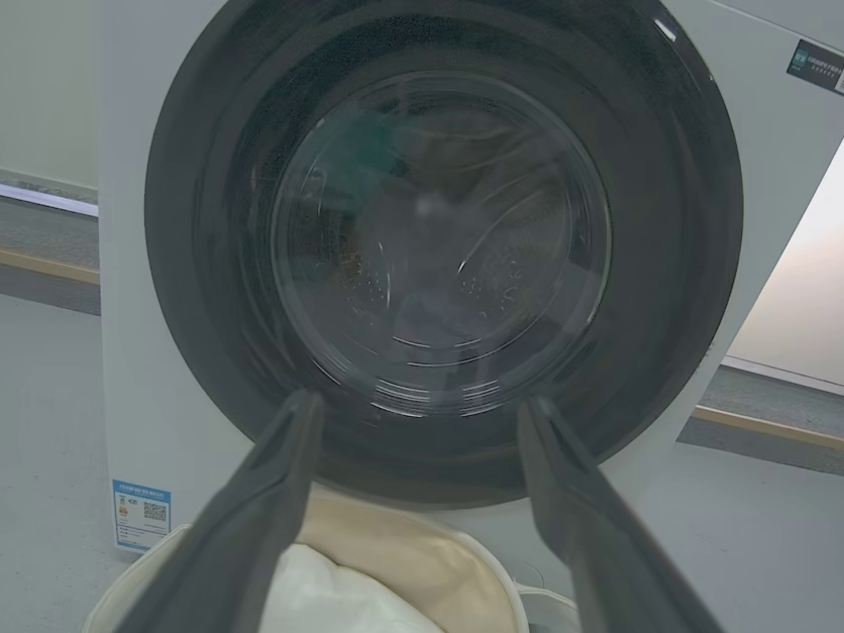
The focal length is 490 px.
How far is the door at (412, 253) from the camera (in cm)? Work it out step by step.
Actual size ~ 45.7 cm
Endpoints: (147, 253), (738, 253)
Size in pixels = 738 - 147 = 591 px
Distance = focal length * actual size / size in pixels = 490 * 45.7 / 591 = 37.9 cm
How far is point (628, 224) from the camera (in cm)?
41.1
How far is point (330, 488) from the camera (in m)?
0.493
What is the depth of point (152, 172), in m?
0.347
